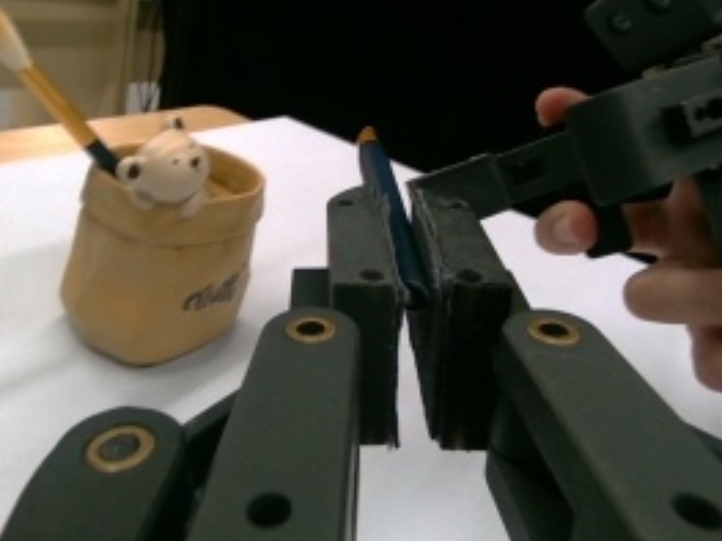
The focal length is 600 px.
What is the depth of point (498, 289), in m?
0.080
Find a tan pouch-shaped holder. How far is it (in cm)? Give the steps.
Position in the image: (155, 281)
Opposite edges: (76, 234), (247, 273)
Apparent span = √((247 − 76)² + (273 − 234)²) = 175 px
Real span ≈ 7.4 cm
Depth = focal length × real span ÷ apparent span = 600 × 7.4 ÷ 175 = 25.4 cm
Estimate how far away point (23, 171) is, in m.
0.394
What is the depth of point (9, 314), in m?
0.265
